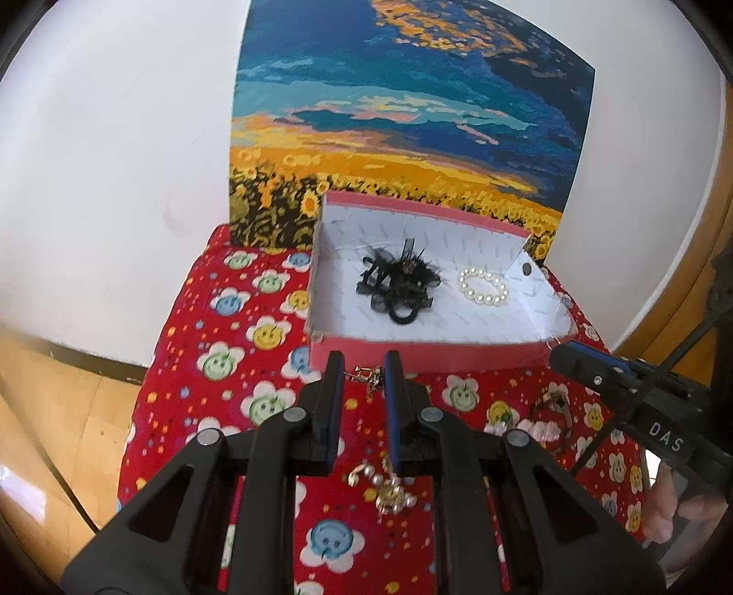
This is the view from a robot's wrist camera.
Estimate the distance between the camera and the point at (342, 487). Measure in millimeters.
154 mm.
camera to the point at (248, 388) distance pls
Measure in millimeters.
196 mm.
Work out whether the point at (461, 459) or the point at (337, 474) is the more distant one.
The point at (337, 474).
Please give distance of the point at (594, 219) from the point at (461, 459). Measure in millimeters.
603 mm.
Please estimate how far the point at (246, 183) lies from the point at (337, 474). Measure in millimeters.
310 mm.
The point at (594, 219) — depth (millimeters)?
413 mm.
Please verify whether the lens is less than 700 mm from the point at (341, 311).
Yep.
